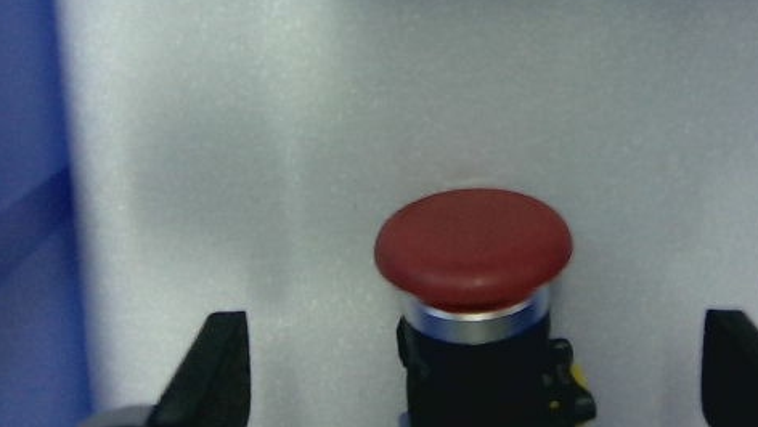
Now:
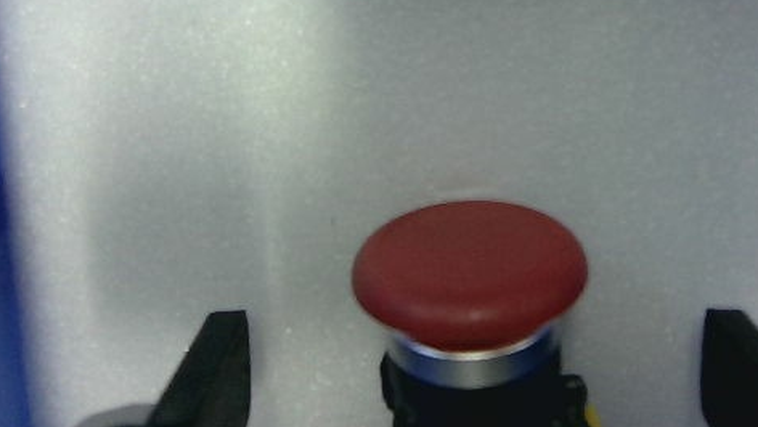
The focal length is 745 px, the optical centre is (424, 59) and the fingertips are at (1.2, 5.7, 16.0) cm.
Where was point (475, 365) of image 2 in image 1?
[478, 324]
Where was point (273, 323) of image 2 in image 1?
[302, 296]
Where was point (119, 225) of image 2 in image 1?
[170, 211]
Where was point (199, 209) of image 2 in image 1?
[239, 197]
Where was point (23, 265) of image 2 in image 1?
[86, 247]
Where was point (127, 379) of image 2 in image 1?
[175, 345]
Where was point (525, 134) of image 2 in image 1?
[520, 131]
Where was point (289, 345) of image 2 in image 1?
[316, 315]
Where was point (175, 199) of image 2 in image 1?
[219, 189]
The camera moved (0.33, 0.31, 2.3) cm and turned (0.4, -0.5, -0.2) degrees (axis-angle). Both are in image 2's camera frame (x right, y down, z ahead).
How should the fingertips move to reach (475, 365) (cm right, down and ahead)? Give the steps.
Same point in image 1: (478, 324)
Lens distortion: small
Without the rotation = (478, 324) rotated by (-0.4, 0.5, 0.2) degrees = (484, 330)
Shift in y = 330 - 365 = -35 px
Pixels from centre = 330 - 59 = 271 px
Depth = (focal length * move down - pixels from centre * move ahead) / shift = (745 * 0.31 - 271 * 2.3) / (-35) = (230.95 - 623.3) / (-35) = -392.35 / (-35) = 11.2 cm
Right of the camera = (x - centre x) * depth / focal length = (475 - 424) * 11.2 / 745 = 0.8 cm
Down from the camera = (y - centre y) * depth / focal length = (365 - 59) * 11.2 / 745 = 4.6 cm
Offset = (right, down, depth) - fingertips = (0.8, 4.6, 11.2) - (1.2, 5.7, 16.0) = (-0.4, -1.1, -4.8) cm
Would closing now pinch that exact spot? maybe
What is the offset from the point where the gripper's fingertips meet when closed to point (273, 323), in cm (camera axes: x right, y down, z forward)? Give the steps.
Same point in image 1: (302, 296)
Lens distortion: small
Without the rotation = (302, 296) rotated by (-0.4, 0.5, 0.2) degrees = (308, 301)
Shift in x = 308 - 273 = 35 px
Pixels from centre = 308 - 424 = -116 px
Depth = (focal length * move right - pixels from centre * move ahead) / shift = (745 * 0.33 - (-116) * 2.3) / 35 = (245.85 - (-266.8)) / 35 = 512.65 / 35 = 14.6 cm
Right of the camera = (x - centre x) * depth / focal length = (273 - 424) * 14.6 / 745 = -3.0 cm
Down from the camera = (y - centre y) * depth / focal length = (323 - 59) * 14.6 / 745 = 5.2 cm
Offset = (right, down, depth) - fingertips = (-3.0, 5.2, 14.6) - (1.2, 5.7, 16.0) = (-4.2, -0.5, -1.4) cm
Would closing now pinch that exact spot? maybe
